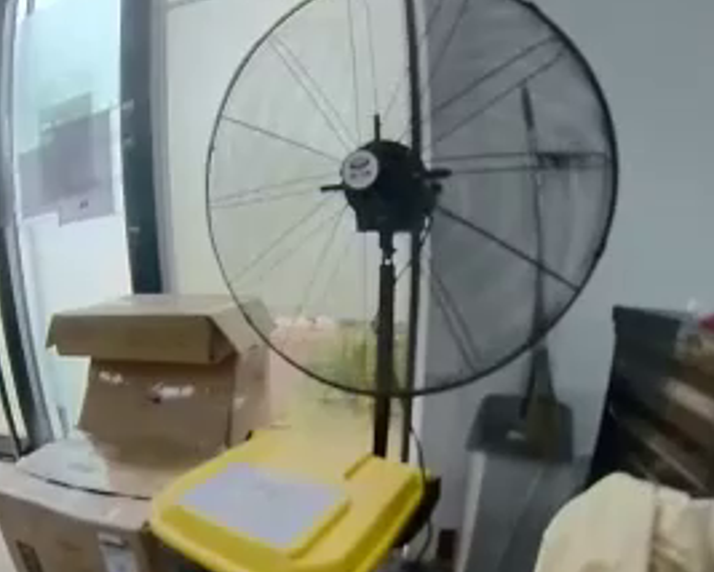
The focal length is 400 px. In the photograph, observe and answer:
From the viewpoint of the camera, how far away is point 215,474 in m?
0.602

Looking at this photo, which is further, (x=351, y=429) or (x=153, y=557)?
(x=351, y=429)

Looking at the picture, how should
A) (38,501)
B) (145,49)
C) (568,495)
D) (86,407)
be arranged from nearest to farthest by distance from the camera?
(38,501)
(568,495)
(86,407)
(145,49)

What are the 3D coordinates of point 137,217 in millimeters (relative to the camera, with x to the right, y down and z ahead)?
(-795, -290, 1414)

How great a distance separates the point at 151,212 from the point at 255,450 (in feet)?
3.528

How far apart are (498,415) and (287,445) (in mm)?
540

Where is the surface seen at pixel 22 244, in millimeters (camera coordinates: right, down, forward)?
(-1479, -286, 1520)

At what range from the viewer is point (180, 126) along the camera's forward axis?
145.0 centimetres

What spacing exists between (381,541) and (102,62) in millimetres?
1921

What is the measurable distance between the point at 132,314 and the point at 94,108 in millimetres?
1086

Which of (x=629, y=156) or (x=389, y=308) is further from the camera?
(x=629, y=156)

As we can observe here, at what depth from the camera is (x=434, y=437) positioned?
3.505 ft

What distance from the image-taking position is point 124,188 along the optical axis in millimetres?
1416

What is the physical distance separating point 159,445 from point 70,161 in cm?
130.7

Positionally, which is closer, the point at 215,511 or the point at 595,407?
the point at 215,511

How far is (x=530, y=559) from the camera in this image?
85.6cm

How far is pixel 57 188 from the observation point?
1.485 m

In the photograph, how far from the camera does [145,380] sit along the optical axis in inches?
37.87

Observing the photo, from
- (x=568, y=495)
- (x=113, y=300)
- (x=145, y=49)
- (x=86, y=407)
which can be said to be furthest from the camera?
(x=145, y=49)

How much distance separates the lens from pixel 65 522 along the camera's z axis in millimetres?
552

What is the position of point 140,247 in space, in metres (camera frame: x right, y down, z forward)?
(-0.795, -0.180, 1.420)

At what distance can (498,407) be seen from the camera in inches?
38.96

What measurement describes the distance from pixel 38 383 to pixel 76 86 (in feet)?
4.420
